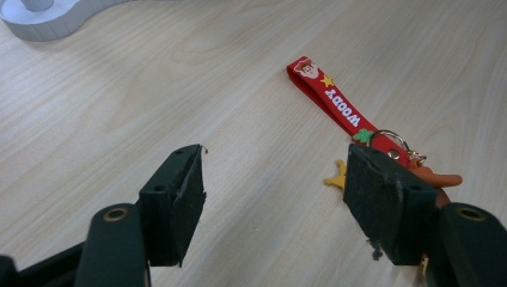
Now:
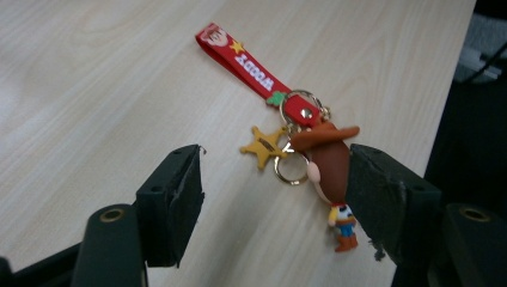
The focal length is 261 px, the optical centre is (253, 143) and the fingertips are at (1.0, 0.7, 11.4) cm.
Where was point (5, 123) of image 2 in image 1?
[107, 123]
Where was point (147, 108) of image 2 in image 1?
[236, 127]
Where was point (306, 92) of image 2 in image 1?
[393, 133]
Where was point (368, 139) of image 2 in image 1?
[458, 190]
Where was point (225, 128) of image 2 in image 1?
[310, 157]
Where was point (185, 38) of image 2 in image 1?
[275, 67]
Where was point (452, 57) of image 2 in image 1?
out of view
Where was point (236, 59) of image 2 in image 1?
[325, 92]
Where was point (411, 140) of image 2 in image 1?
[506, 199]
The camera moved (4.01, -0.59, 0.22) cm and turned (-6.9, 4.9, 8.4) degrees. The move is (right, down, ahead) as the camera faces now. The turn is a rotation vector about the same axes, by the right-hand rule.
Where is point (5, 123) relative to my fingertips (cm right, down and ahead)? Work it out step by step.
Same point in image 1: (107, 123)
Lens distortion: small
With the camera's turn undone = (107, 123) rotated by (6.9, -4.9, -8.4) degrees = (70, 114)
Shift in x = 70 - 5 = 65 px
Pixels from centre = 70 - 253 = -183 px
Depth = (focal length * move right - pixels from centre * move ahead) / shift = (261 * 4.01 - (-183) * 0.22) / 65 = (1046.61 - (-40.26)) / 65 = 1086.87 / 65 = 16.7 cm
Right of the camera ≈ -16.1 cm
Down from the camera ≈ -1.3 cm
Offset = (right, down, depth) - fingertips = (-16.1, -1.3, 16.7) - (1.0, 0.7, 11.4) = (-17.1, -2.0, 5.3) cm
Would the fingertips close on that exact spot? no
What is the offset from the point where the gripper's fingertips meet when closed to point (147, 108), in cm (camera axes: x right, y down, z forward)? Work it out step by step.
Same point in image 1: (236, 127)
Lens distortion: small
With the camera's turn undone = (236, 127) rotated by (6.9, -4.9, -8.4) degrees = (208, 99)
Shift in x = 208 - 147 = 61 px
Pixels from centre = 208 - 253 = -45 px
Depth = (focal length * move right - pixels from centre * move ahead) / shift = (261 * 4.01 - (-45) * 0.22) / 61 = (1046.61 - (-9.9)) / 61 = 1056.51 / 61 = 17.3 cm
Right of the camera = (x - centre x) * depth / focal length = (147 - 253) * 17.3 / 261 = -7.0 cm
Down from the camera = (y - centre y) * depth / focal length = (108 - 143) * 17.3 / 261 = -2.3 cm
Offset = (right, down, depth) - fingertips = (-7.0, -2.3, 17.3) - (1.0, 0.7, 11.4) = (-8.0, -3.0, 5.9) cm
Would the fingertips close on that exact spot? no
